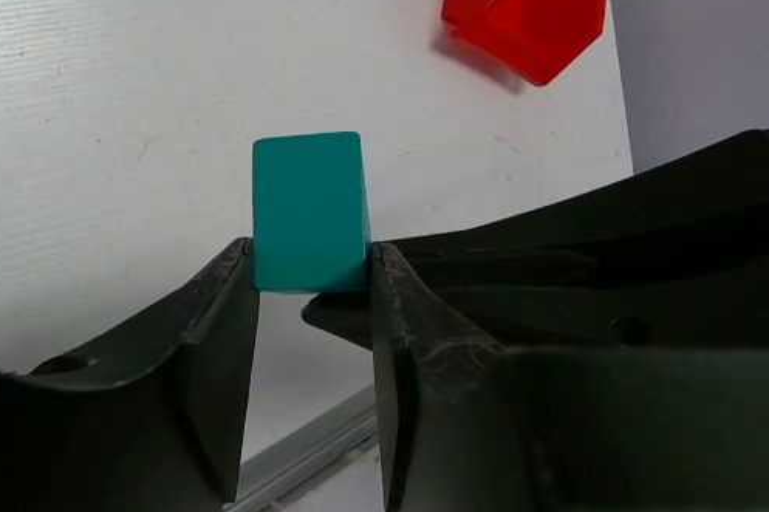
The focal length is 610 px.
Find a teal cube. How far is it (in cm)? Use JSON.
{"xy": [308, 177], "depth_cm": 14.1}
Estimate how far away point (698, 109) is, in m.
0.687
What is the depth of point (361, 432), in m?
0.444
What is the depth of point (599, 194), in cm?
16.3
